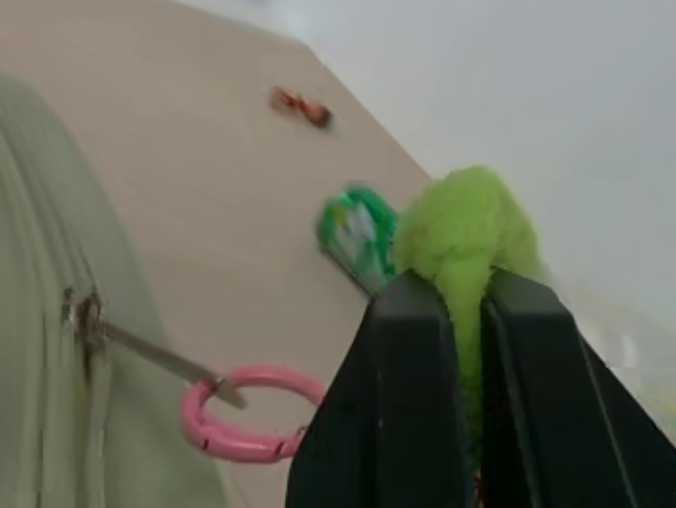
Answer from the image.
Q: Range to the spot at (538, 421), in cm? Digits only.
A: 6.6
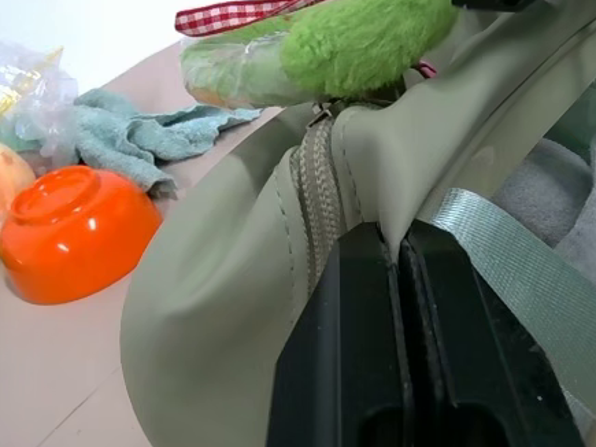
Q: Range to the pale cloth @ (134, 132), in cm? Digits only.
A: 43.7
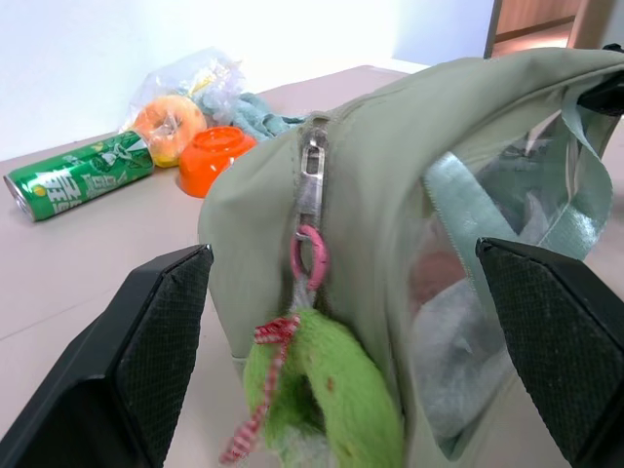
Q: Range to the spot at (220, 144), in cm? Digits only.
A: 42.0
